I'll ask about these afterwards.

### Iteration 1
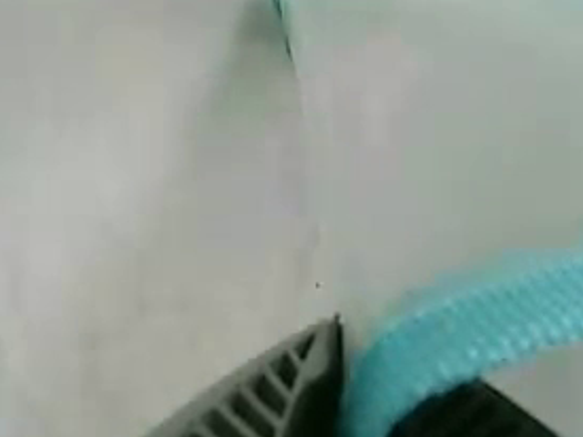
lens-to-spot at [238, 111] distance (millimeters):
268
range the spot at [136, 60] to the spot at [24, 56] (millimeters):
30

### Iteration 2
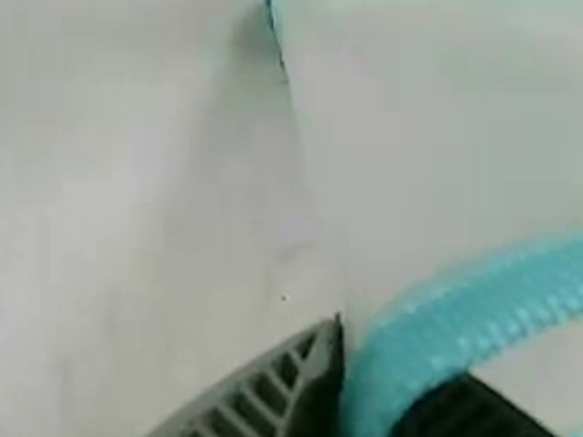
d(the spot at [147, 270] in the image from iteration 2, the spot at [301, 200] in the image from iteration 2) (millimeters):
48
